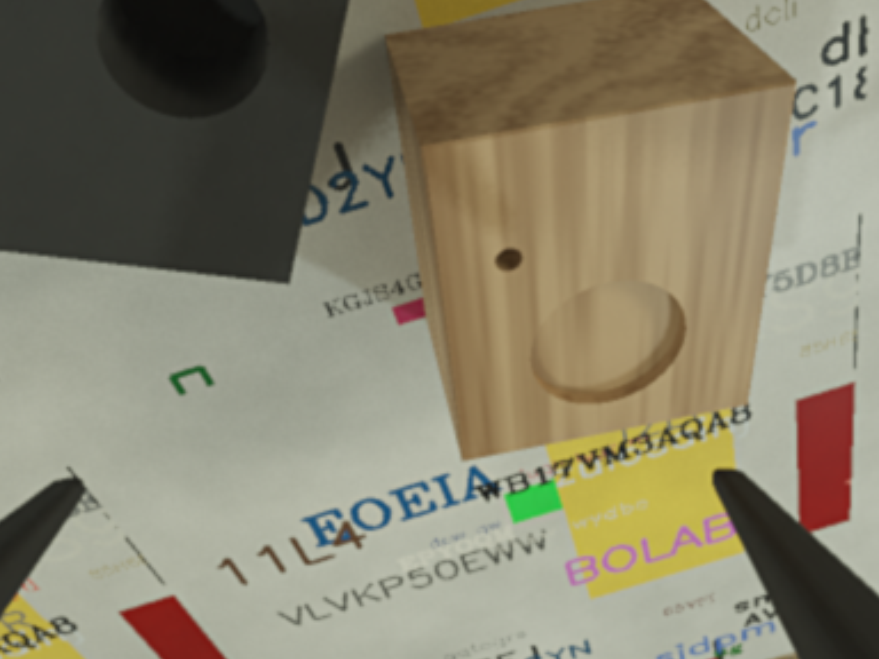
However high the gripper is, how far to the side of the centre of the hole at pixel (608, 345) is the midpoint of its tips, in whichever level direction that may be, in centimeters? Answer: 4.2
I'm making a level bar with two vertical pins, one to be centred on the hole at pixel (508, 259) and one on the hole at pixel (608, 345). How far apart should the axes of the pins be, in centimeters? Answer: 2.9
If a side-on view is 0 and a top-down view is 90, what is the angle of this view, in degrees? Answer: 50
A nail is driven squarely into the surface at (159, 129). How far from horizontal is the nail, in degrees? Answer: 90
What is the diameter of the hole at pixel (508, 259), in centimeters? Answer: 0.5
